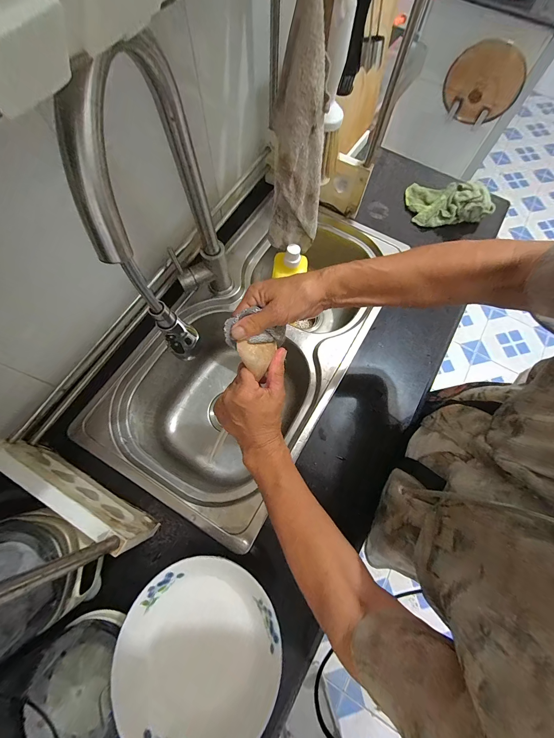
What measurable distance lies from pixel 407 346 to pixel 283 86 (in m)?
0.467

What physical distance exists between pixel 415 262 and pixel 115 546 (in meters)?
0.482

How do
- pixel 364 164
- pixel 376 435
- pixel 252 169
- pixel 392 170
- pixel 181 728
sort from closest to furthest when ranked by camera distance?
pixel 181 728
pixel 376 435
pixel 364 164
pixel 252 169
pixel 392 170

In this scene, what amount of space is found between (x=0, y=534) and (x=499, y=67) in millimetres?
2206

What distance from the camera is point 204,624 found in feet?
1.156

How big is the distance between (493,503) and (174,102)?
18.68 inches

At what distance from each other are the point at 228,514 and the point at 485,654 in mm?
365

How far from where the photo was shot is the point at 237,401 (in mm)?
342

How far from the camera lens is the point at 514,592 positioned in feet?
0.644

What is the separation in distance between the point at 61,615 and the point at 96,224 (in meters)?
0.464

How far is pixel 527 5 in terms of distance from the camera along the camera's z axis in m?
1.167

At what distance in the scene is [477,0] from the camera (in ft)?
3.813

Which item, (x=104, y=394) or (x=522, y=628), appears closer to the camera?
(x=522, y=628)

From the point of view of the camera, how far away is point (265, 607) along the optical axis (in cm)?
34.4

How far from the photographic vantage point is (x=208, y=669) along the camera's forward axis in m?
0.333

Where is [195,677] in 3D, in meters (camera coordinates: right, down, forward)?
(-0.093, 0.352, 0.327)

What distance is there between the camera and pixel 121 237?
234 millimetres

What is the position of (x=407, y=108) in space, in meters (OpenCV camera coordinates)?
(0.665, -1.327, 1.465)

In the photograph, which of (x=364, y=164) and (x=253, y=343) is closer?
(x=253, y=343)

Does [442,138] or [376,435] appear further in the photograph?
[442,138]

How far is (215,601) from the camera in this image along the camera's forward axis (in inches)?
14.29

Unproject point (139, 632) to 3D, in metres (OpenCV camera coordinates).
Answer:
(-0.158, 0.304, 0.332)

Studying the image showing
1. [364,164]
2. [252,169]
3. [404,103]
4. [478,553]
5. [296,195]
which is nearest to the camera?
[478,553]
